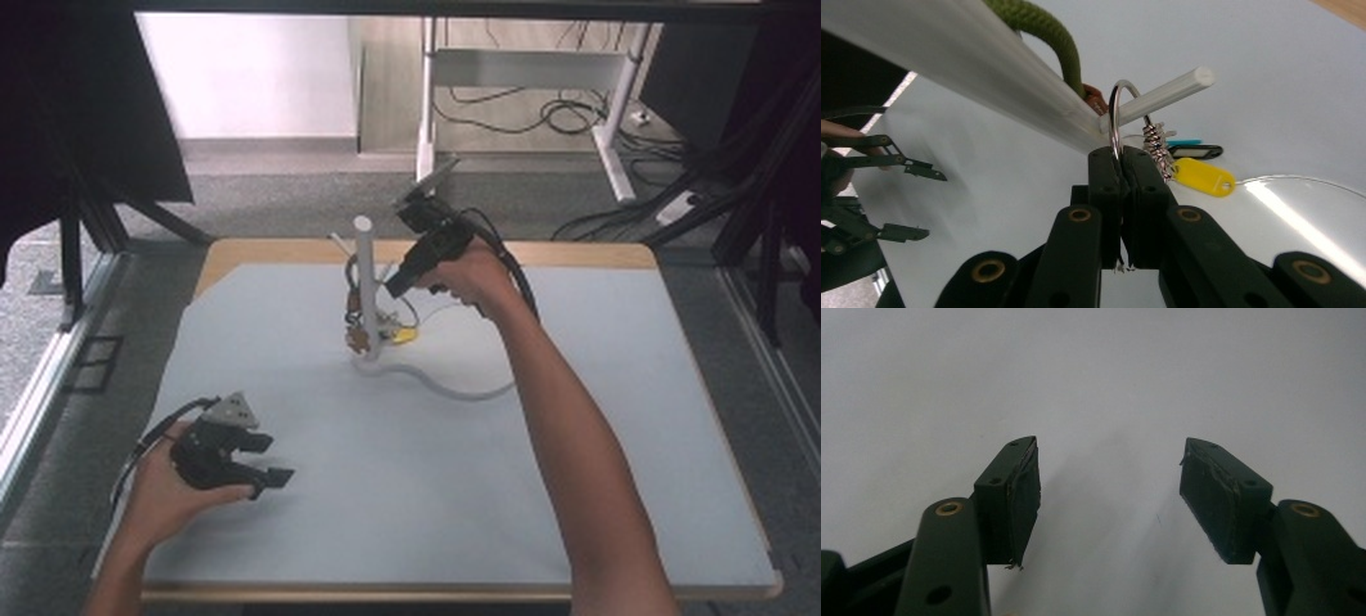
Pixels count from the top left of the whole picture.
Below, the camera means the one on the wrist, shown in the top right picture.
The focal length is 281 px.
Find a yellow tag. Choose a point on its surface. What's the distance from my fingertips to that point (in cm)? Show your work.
Where the fingertips would meet: pixel (1115, 170), depth ~ 11.2 cm
Yellow tag: pixel (1203, 175), depth ~ 21.7 cm
Ahead = object depth - fingertip depth = 21.7 - 11.2 = 10.5 cm
Right of the fingertips ~ 7.7 cm
Down from the fingertips ~ 1.0 cm
Total distance = sqrt(ahead**2 + right**2 + down**2) = sqrt(10.5**2 + 7.7**2 + 1.0**2) = 13.1 cm
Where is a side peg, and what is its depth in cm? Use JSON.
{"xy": [1162, 93], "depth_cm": 9.5}
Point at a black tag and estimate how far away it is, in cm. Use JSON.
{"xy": [1196, 153], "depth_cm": 23.2}
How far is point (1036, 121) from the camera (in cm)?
8.8
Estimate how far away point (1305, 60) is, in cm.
22.2
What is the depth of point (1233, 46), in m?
0.243
